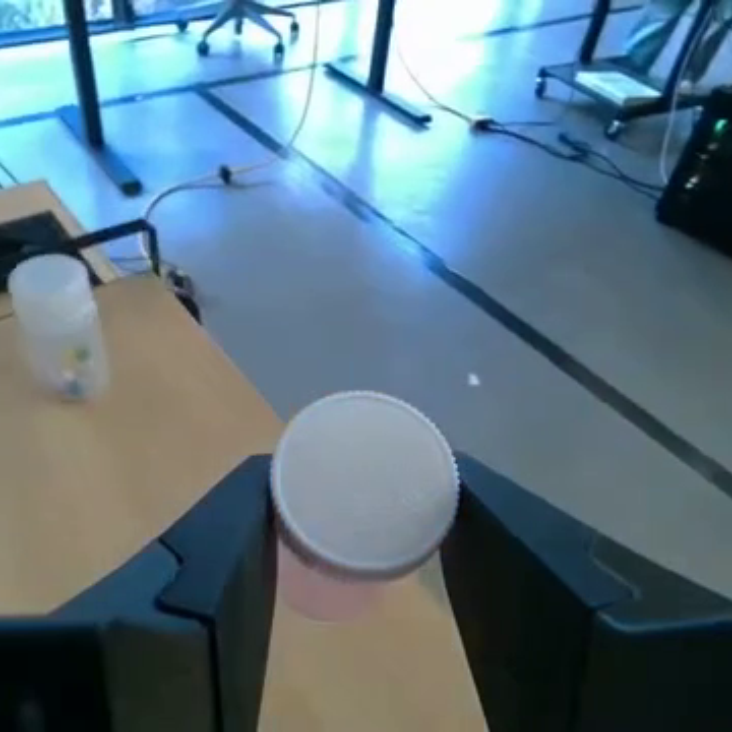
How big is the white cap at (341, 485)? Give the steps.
True size ≈ 2.6 cm
Opposite edges: (271, 485), (458, 485)
Apparent size = 458 - 271 = 187 px
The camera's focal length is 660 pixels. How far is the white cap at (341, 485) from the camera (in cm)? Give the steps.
Depth = focal length · true size / apparent size = 660 · 2.6 / 187 = 9.2 cm
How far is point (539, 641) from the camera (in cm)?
6.8
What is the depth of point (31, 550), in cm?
24.8
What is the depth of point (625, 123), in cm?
268.6
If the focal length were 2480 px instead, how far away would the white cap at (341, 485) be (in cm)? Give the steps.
Depth = focal length · true size / apparent size = 2480 · 2.6 / 187 = 34.5 cm
